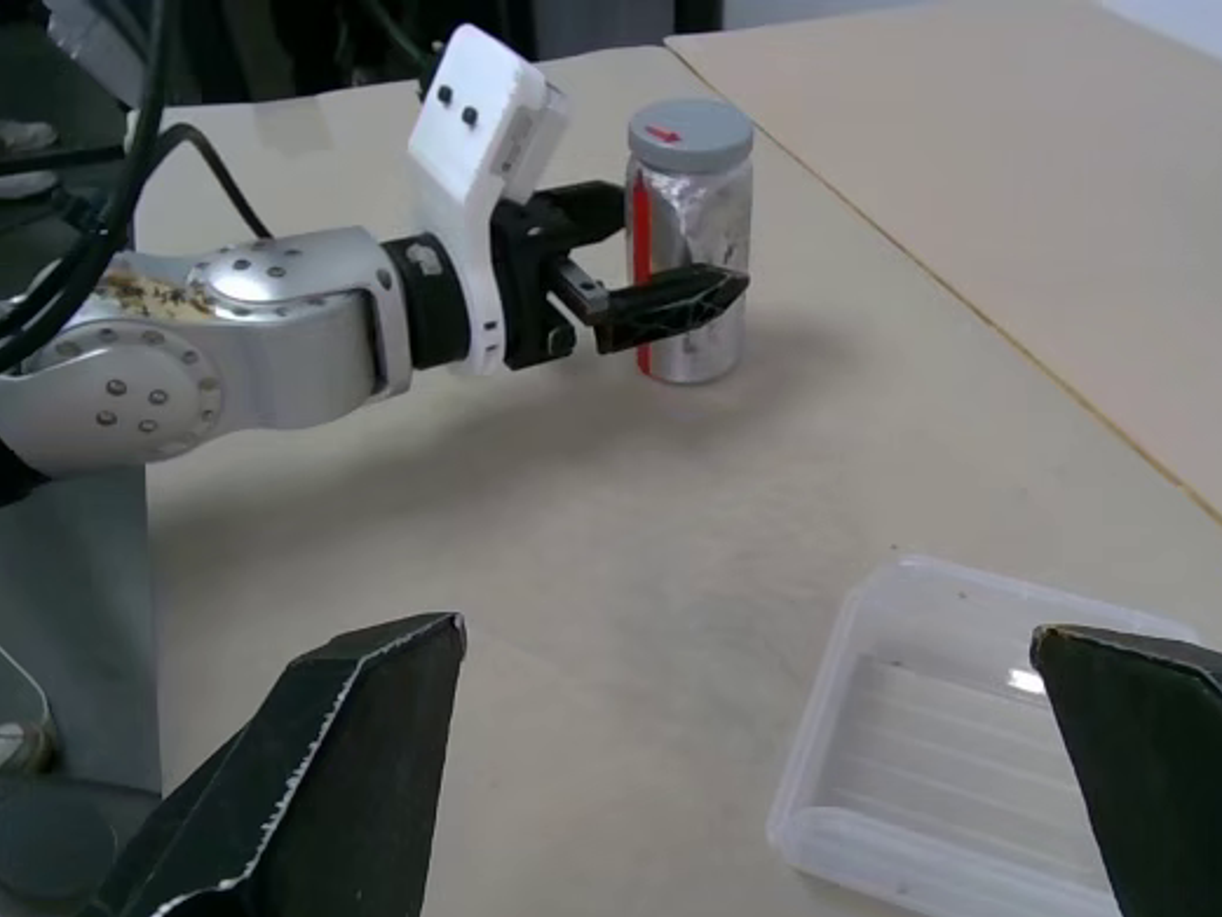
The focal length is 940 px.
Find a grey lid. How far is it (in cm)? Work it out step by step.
Position in the image: (693, 134)
Edge pixels: (629, 136), (751, 136)
Size in the image = 751 − 629 = 122 px
Actual size ≈ 4.7 cm
Distance = focal length × actual size / size in the image = 940 × 4.7 / 122 = 36.2 cm
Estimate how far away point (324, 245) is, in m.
0.318
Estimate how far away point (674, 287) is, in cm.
35.9
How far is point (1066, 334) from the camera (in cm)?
44.2
